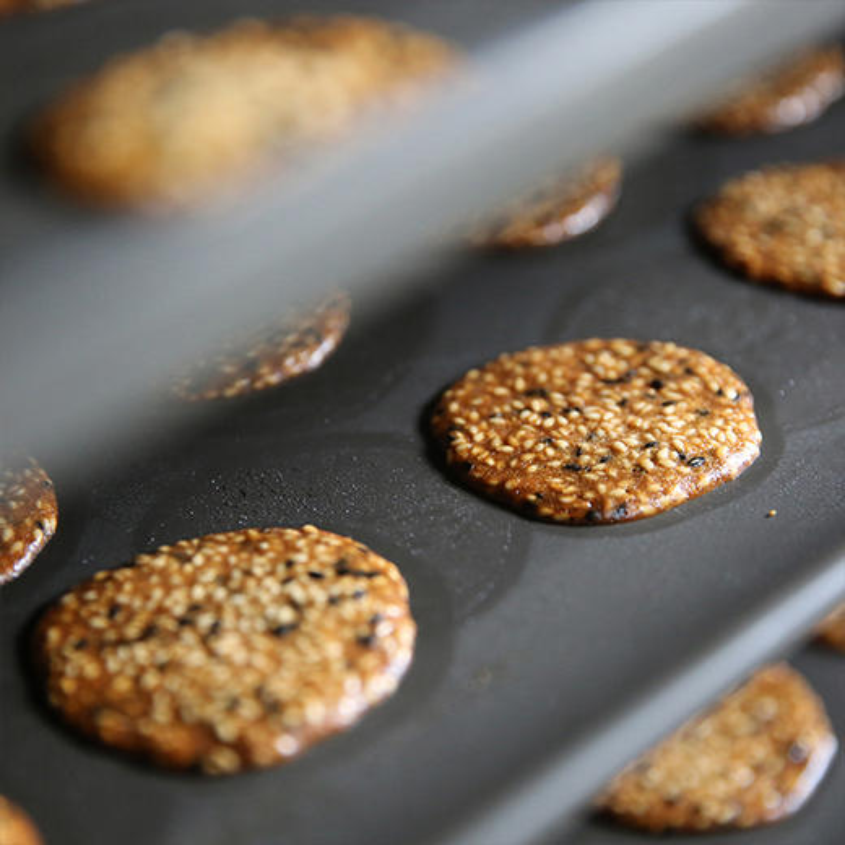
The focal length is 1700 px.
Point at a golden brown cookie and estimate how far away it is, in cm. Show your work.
Pixel: (225, 104)
Endpoints: (39, 156), (442, 43)
Size in the image = sqrt((442 - 39)^2 + (156 - 43)^2) = 419 px
True size: about 6.2 cm
Depth = focal length * true size / size in the image = 1700 * 6.2 / 419 = 25.2 cm
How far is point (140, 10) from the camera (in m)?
0.274
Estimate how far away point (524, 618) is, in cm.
32.9
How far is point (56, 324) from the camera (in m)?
0.210
